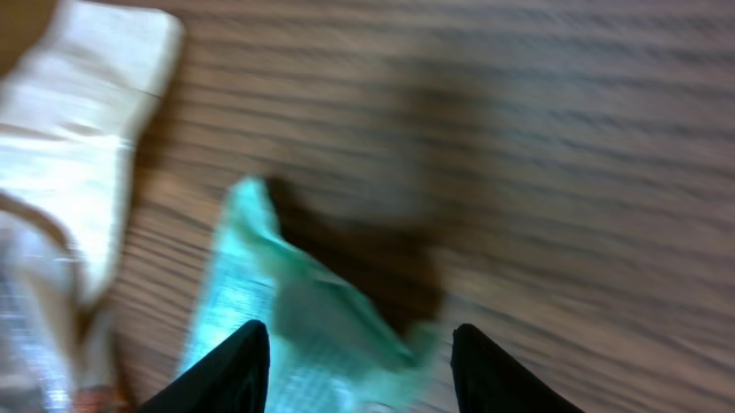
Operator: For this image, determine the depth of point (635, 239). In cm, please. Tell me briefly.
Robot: Maybe 10.8 cm.
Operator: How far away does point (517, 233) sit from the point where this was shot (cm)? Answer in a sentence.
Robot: The depth is 11.4 cm.
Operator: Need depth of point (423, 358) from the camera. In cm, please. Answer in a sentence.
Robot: The depth is 12.5 cm.
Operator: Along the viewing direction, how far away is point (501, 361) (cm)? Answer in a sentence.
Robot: The depth is 7.1 cm.
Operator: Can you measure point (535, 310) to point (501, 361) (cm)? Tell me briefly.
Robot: Around 5.4 cm, point to point.
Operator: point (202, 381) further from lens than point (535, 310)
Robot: No.
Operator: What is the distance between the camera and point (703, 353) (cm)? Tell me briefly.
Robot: 10.9 cm or so.
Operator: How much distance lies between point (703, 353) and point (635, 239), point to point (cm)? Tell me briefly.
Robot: 4.0 cm
